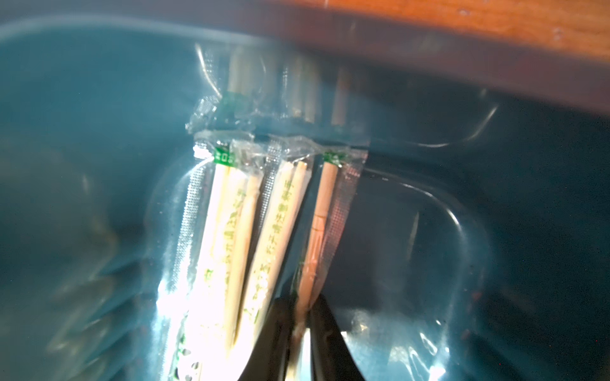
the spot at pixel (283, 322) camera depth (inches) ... 3
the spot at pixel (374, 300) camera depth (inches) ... 4
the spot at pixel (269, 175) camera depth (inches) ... 3
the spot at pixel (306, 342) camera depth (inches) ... 4
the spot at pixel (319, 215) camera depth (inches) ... 4
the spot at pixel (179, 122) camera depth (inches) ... 3
